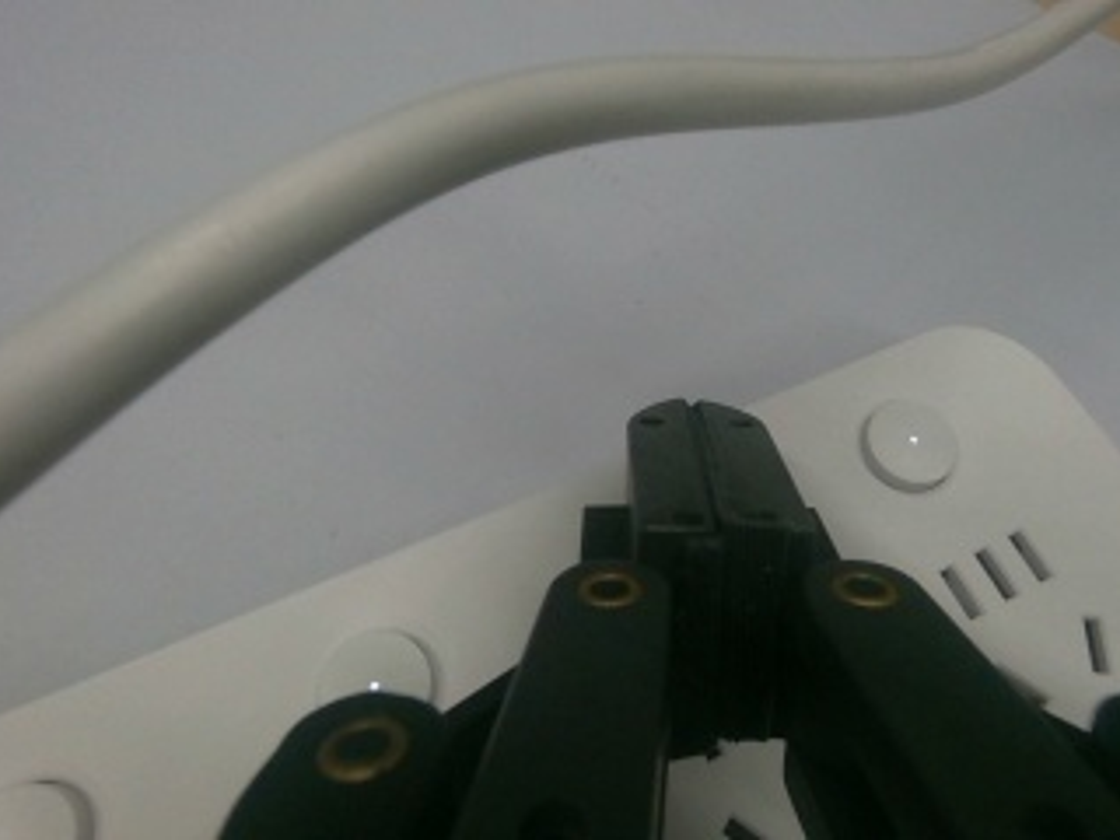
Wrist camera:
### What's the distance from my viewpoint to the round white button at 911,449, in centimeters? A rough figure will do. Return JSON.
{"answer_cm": 12}

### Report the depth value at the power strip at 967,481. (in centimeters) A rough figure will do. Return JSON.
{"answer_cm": 12}

